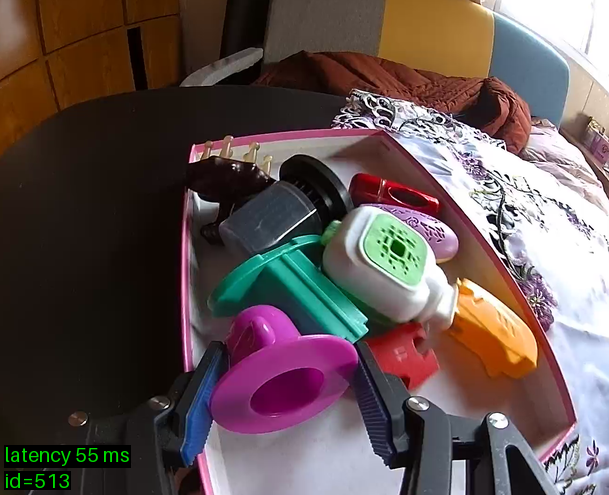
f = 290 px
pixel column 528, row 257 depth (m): 0.21
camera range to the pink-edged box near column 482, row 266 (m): 0.17
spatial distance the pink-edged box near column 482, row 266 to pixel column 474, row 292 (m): 0.03
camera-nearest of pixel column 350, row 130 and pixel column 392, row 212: pixel column 392, row 212
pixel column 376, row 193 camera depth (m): 0.20
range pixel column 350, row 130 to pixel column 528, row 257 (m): 0.21
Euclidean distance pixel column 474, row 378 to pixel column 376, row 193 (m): 0.14
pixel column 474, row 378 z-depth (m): 0.13
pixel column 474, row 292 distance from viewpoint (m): 0.15
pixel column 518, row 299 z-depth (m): 0.14
